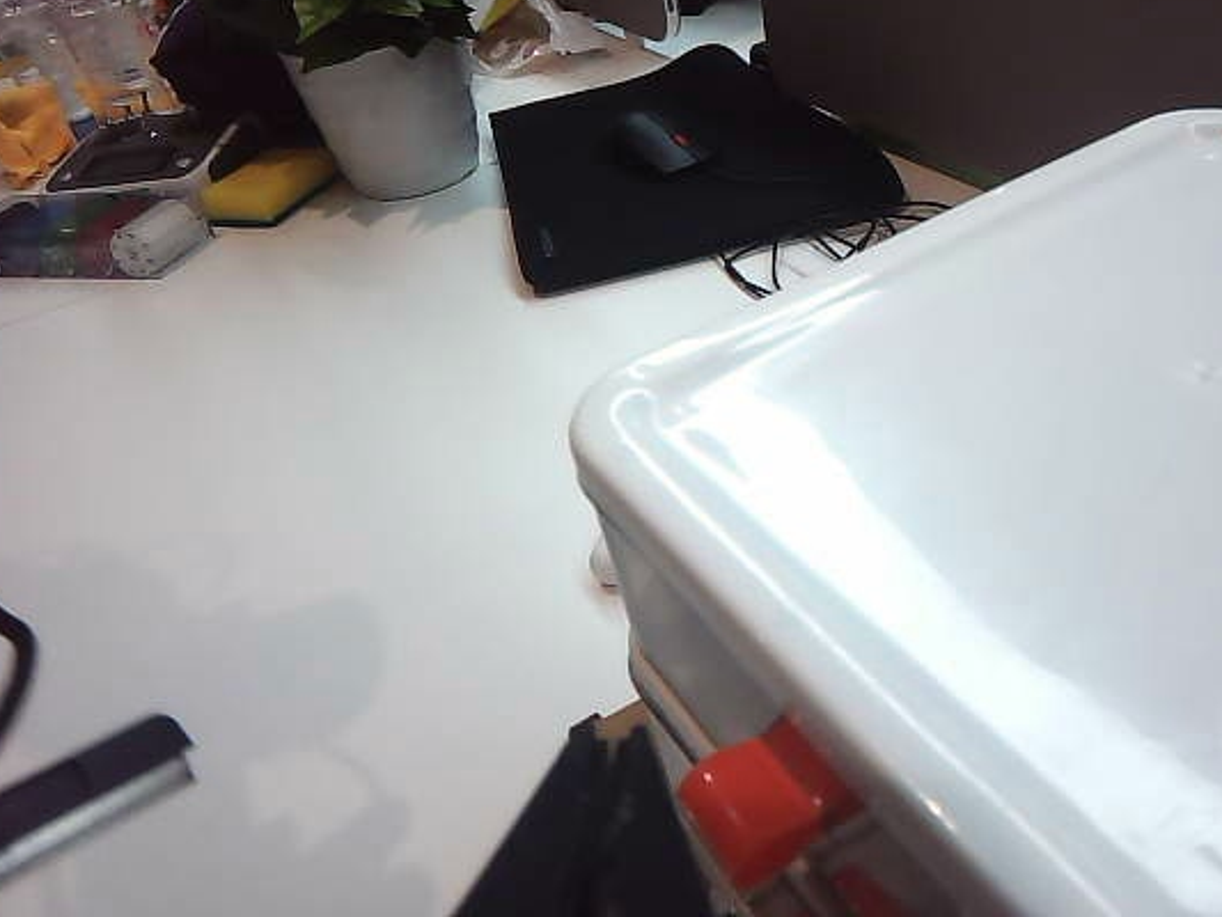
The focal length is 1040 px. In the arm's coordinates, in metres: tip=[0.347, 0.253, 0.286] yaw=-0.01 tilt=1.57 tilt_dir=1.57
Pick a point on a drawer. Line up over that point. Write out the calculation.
Drawer: at (1067, 507)
Spot straight below the gripper: (640, 886)
Error right in the picture ≈ 0.055 m
Error up in the picture ≈ 0.049 m
Picture right, in the arm's axes = (cos(yaw), sin(yaw)) = (cos(-0.01), sin(-0.01)) = (1.000, -0.010)
Picture up, in the arm's axes = (-sin(yaw), cos(yaw)) = (0.010, 1.000)
Move = error right · picture right + error up · picture up = 0.055 · (1.000, -0.010) + 0.049 · (0.010, 1.000) = (0.055, 0.048) m
Target = tip + move = (0.347, 0.253) + (0.055, 0.048) = (0.402, 0.301) m
Length of the move = √(0.055² + 0.048²) = 0.073 m
Already lined up (within 0.02 m)? 0.073 ≥ 0.02, so no
